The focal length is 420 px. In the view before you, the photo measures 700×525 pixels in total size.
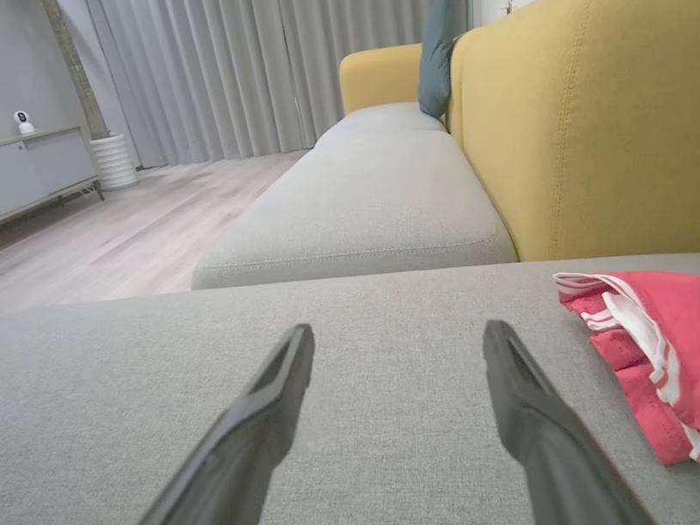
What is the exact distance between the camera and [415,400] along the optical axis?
0.948 feet

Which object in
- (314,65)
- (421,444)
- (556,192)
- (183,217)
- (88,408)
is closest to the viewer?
(421,444)

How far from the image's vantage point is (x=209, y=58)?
373.8 centimetres

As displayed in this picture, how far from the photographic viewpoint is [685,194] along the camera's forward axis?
20.45 inches

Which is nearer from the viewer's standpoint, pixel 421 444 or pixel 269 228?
pixel 421 444

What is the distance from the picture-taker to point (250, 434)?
74 millimetres

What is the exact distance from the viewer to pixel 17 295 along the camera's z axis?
67.68 inches

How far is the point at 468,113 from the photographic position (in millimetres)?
1335

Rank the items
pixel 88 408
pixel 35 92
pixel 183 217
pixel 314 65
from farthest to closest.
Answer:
pixel 314 65, pixel 35 92, pixel 183 217, pixel 88 408

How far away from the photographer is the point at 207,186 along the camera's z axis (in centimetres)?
304.4

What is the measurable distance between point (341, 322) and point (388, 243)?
309 millimetres

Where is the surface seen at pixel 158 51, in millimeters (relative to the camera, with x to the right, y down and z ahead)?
(-1558, -1724, 3764)

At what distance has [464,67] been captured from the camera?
1461mm

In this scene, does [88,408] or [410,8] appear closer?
[88,408]

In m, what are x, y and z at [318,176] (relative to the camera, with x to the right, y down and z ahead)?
(-0.074, -0.206, 1.062)

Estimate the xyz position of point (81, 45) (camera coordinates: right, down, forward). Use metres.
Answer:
(-2.074, -1.678, 3.582)

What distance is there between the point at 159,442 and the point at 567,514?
1.010 ft

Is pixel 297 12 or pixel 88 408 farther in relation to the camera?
pixel 297 12

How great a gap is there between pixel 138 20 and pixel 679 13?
4166mm

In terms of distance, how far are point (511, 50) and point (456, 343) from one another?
618 mm

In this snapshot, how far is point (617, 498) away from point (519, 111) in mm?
716

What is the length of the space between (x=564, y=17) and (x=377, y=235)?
15.32 inches

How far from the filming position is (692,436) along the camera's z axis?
0.639 ft
